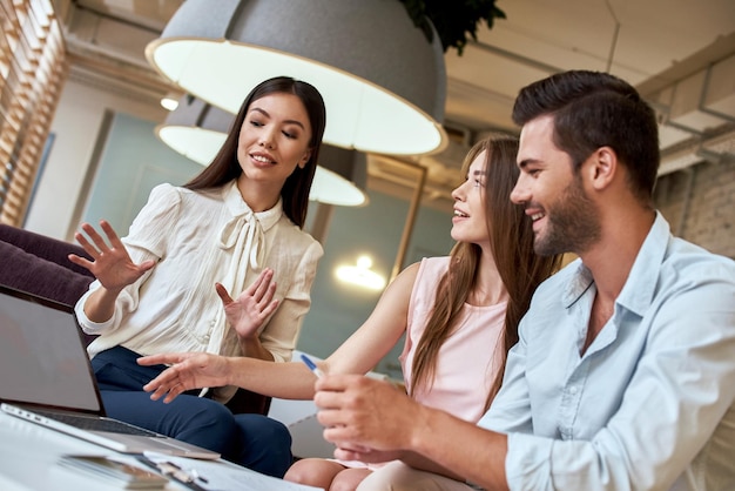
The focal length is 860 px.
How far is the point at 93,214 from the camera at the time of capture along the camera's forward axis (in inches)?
325

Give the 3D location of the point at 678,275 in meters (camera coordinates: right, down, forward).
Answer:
(0.45, 0.04, 1.24)

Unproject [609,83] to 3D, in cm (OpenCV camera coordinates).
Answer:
(39, -26, 139)

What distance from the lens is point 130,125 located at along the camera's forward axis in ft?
28.1

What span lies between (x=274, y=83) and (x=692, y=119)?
4634 millimetres

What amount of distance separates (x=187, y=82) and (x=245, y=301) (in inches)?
43.6

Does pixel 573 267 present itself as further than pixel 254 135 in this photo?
No

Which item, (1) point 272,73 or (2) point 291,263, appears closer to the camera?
(2) point 291,263

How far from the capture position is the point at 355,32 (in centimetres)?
227

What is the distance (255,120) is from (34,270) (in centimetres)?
81

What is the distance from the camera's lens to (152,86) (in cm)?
824

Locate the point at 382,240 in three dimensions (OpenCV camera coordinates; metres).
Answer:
(0.14, -0.05, 8.41)

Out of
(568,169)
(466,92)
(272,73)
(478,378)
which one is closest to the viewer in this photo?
(568,169)

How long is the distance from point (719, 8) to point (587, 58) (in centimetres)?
123

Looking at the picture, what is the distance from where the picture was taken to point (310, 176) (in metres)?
2.33

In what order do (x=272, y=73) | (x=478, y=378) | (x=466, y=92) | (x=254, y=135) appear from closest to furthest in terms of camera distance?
(x=478, y=378) → (x=254, y=135) → (x=272, y=73) → (x=466, y=92)

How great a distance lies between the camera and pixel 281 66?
2.64 m

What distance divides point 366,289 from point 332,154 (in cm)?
465

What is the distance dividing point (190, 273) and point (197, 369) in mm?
515

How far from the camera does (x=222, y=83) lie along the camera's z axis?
282 cm

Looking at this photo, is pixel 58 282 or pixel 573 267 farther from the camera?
pixel 58 282

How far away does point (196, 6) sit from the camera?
238 cm

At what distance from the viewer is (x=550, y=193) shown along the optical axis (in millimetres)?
1375
